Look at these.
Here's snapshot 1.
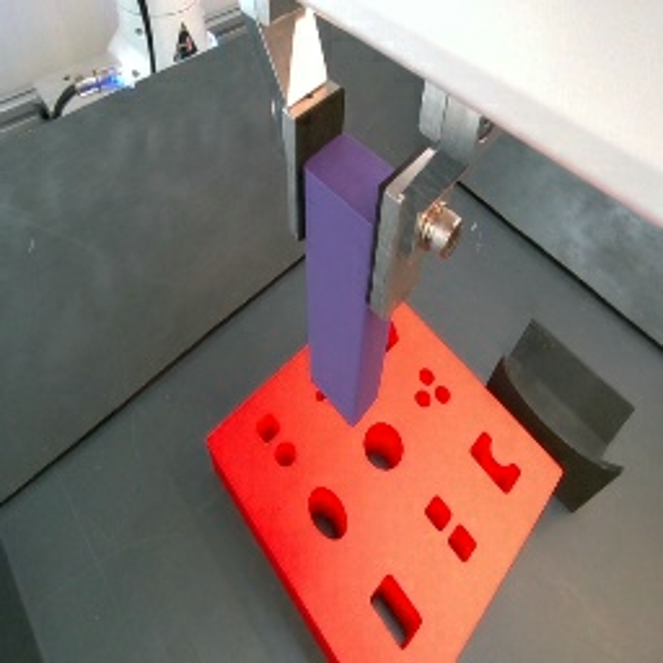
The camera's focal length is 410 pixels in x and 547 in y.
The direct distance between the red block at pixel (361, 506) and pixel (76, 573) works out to 248 mm.
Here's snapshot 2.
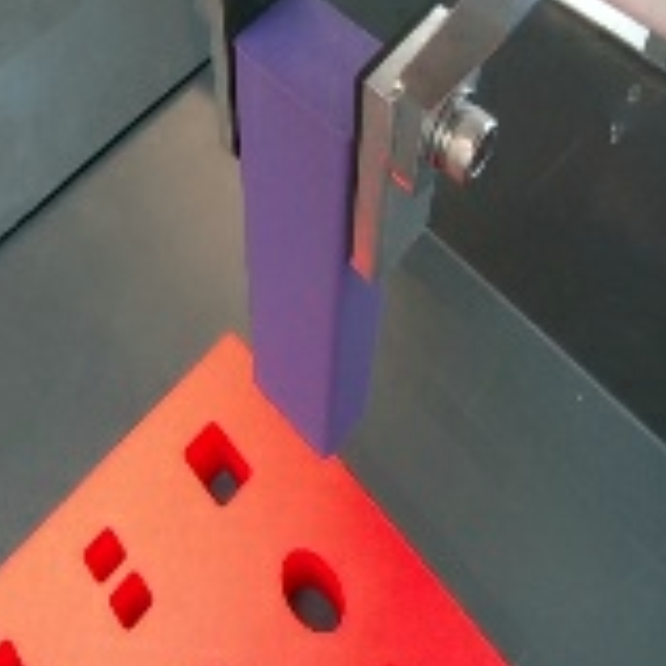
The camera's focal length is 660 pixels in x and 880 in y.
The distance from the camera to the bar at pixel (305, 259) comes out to 152 mm.
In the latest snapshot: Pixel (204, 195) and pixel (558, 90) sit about 263 mm from each other.
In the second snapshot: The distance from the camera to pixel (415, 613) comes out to 332 mm.
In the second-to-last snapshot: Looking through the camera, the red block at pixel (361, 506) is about 337 mm away.
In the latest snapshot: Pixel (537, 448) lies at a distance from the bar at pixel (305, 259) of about 309 mm.
